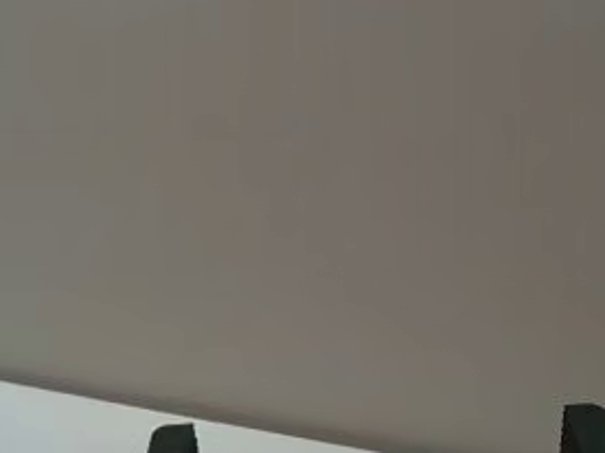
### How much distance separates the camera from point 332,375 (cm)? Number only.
44.2

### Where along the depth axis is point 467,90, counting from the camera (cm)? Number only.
35.9

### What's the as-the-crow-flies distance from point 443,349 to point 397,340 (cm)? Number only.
2.3

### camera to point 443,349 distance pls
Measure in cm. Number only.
41.3

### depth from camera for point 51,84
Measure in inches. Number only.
17.1

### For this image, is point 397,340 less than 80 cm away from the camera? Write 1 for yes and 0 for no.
1

